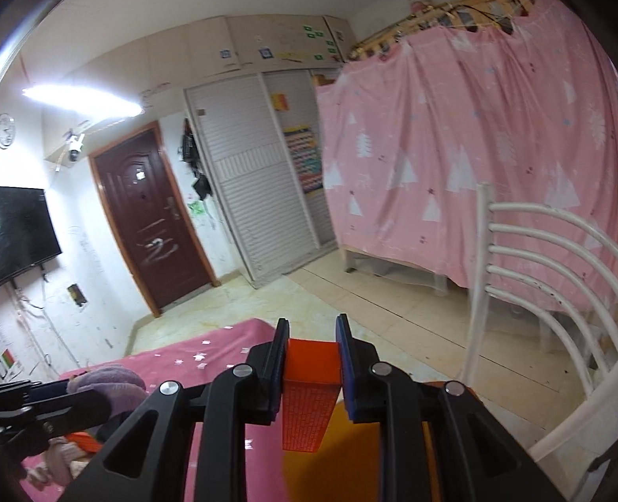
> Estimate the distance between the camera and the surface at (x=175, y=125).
~6.8 ft
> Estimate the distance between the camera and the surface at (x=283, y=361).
~0.3 ft
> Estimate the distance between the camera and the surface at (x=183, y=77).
~5.0 ft
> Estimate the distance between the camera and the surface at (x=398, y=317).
~4.3 ft
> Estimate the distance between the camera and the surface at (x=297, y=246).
~8.0 ft
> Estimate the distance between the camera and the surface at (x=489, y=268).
~1.1 ft
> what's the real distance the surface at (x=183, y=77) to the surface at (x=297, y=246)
~6.7 ft
